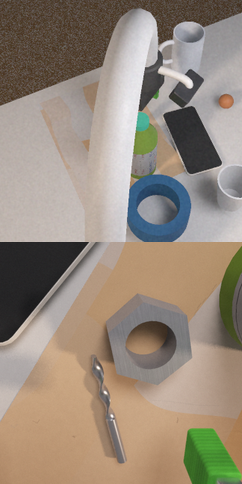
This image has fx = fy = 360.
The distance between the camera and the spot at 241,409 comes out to 185 mm.
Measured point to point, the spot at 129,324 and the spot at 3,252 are 57 mm apart.
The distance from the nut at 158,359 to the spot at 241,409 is 56 mm.
